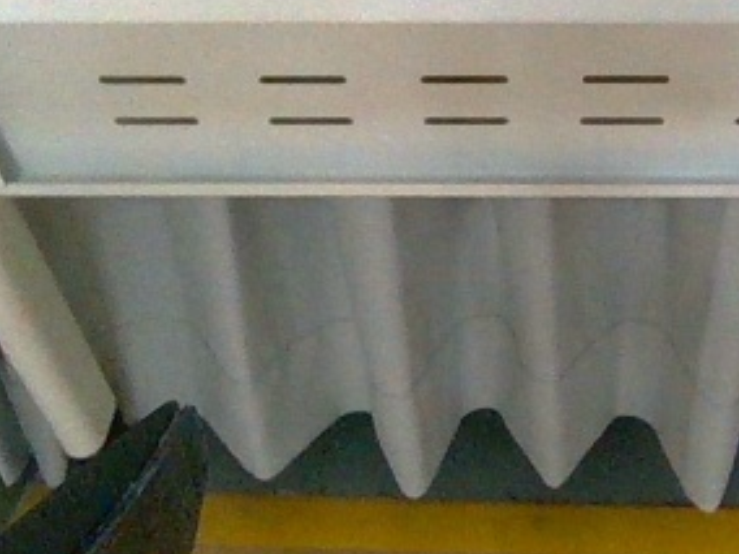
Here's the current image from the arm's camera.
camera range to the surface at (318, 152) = 57.6 cm.
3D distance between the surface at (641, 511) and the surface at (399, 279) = 31.1 cm.
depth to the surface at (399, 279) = 69.1 cm.
